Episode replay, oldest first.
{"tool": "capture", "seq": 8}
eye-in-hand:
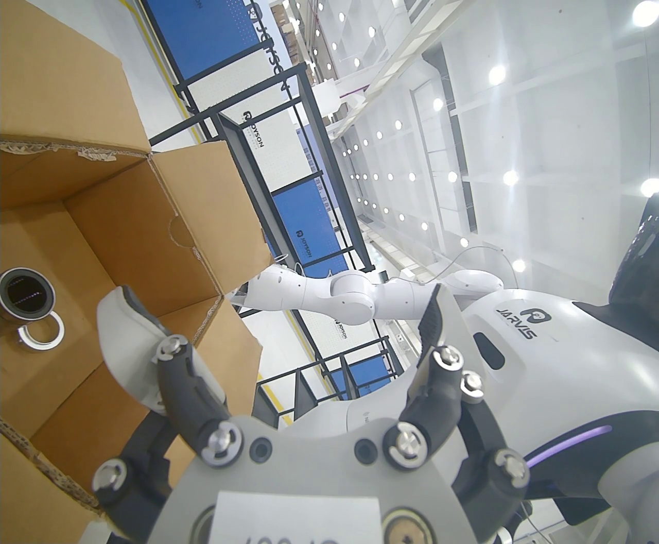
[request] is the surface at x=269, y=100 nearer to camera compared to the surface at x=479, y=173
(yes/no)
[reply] yes
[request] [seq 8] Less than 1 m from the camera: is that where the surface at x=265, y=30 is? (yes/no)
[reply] no
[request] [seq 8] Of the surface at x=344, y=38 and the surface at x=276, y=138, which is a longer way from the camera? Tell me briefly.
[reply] The surface at x=344, y=38, it's more distant.
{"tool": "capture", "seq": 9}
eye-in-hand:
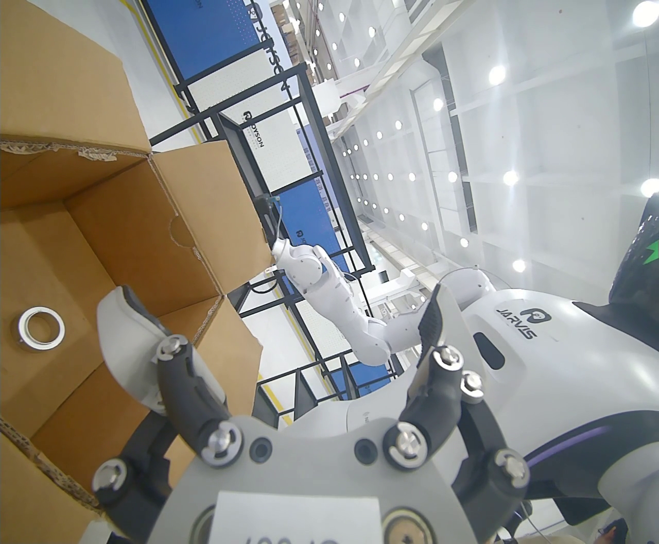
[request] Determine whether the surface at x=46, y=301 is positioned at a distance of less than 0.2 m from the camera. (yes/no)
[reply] no
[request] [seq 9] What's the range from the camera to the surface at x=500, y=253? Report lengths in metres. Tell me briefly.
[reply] Looks like 4.75 m.
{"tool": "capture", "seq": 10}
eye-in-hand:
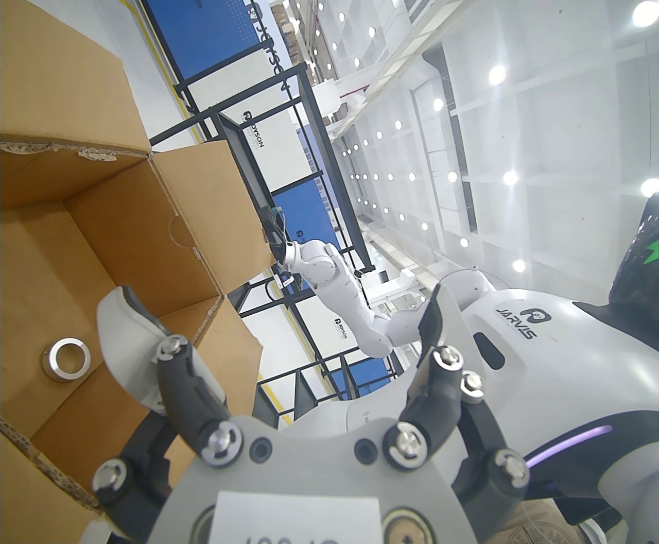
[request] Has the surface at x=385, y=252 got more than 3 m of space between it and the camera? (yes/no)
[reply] yes
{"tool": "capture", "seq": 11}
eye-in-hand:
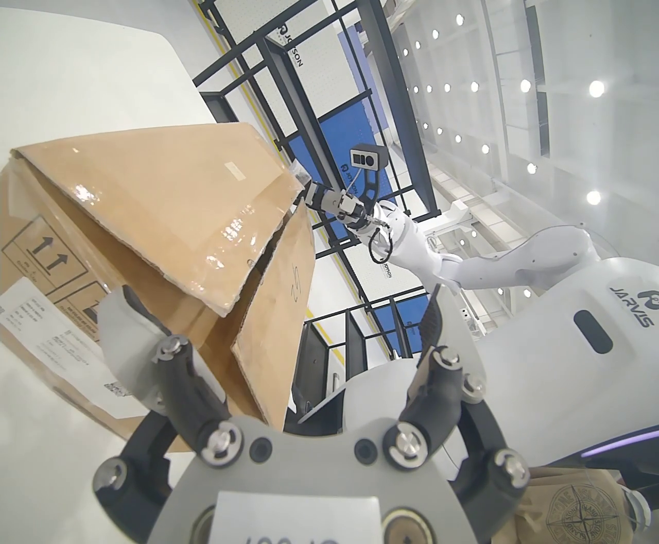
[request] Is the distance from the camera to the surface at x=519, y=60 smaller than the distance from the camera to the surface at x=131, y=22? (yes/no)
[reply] no
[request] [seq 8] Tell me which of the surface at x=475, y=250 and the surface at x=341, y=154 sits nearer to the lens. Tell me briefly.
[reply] The surface at x=475, y=250, by the look of it.
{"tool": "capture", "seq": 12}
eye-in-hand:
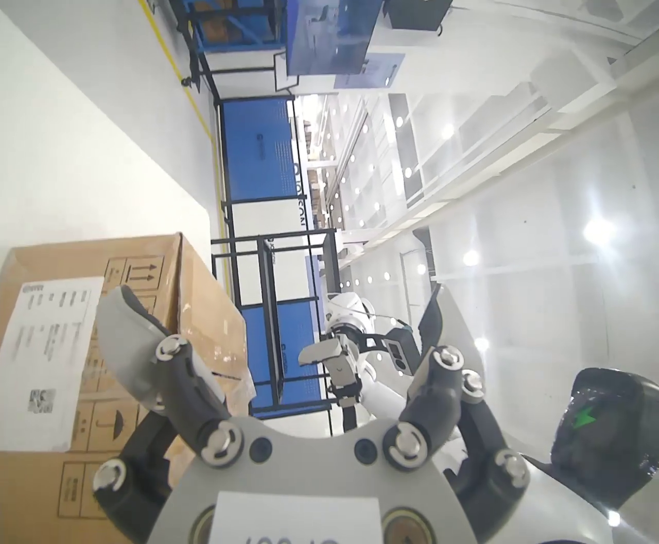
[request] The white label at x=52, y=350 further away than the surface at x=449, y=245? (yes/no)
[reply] no
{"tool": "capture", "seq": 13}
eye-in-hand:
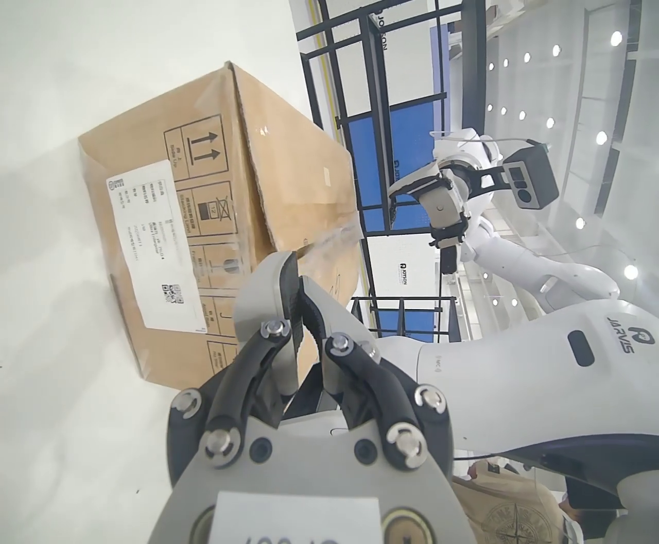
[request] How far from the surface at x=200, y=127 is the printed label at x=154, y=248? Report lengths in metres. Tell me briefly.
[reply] Around 0.10 m.
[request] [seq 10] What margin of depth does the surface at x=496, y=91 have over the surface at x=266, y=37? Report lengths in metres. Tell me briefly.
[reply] Depth difference is 1.26 m.
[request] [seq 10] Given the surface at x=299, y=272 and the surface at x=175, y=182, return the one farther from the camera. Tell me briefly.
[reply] The surface at x=299, y=272 lies farther out.
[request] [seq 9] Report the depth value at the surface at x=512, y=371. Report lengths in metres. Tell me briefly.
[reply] It's roughly 0.30 m from the lens.
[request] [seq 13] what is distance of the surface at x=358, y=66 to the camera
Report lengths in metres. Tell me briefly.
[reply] I'd say 2.43 m.
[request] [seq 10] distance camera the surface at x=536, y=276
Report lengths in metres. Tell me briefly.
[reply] The depth is 4.24 m.
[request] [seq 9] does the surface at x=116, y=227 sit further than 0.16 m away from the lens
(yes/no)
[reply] yes
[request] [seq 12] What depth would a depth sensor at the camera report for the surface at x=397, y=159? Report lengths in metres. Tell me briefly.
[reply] Approximately 4.86 m.
